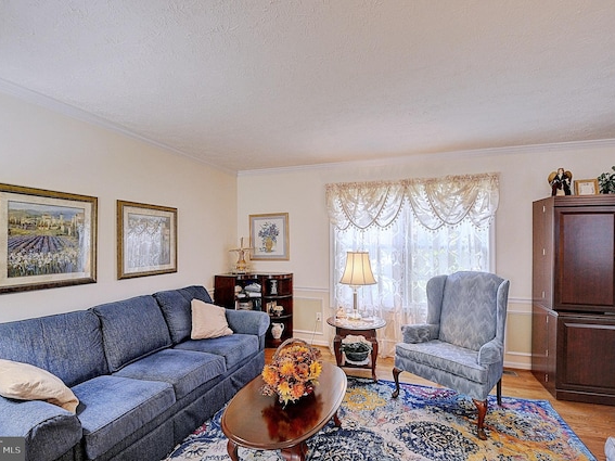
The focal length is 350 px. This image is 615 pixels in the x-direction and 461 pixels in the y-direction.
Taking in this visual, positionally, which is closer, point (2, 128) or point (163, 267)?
point (2, 128)

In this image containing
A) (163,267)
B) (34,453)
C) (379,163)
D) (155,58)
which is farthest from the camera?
(379,163)

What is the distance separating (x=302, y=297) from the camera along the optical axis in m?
4.82

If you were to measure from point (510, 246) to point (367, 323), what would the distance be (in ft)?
6.11

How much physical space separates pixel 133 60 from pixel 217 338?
96.3 inches

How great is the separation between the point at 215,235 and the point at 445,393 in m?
3.17

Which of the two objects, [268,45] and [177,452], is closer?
[268,45]

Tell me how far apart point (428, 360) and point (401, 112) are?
2.07 meters

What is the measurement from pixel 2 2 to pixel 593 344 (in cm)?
466

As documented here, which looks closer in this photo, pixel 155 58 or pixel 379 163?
pixel 155 58

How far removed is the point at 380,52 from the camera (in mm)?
1956

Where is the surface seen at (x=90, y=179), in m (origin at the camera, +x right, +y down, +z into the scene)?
(-1.84, -0.43, 2.92)

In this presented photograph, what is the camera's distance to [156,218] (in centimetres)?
361

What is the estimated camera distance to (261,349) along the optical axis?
3.64m

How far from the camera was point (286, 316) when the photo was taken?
4.65m

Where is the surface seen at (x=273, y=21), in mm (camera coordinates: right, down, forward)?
(-161, -995, 1664)

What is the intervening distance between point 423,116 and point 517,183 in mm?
1733

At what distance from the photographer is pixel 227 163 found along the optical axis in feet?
15.0

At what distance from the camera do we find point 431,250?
165 inches

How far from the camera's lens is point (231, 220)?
5.01 m

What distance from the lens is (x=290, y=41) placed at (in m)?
1.83

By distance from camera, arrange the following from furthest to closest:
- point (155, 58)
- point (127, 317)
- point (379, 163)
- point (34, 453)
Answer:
point (379, 163) → point (127, 317) → point (155, 58) → point (34, 453)

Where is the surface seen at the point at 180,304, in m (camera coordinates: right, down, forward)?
(-1.25, 0.73, 3.42)
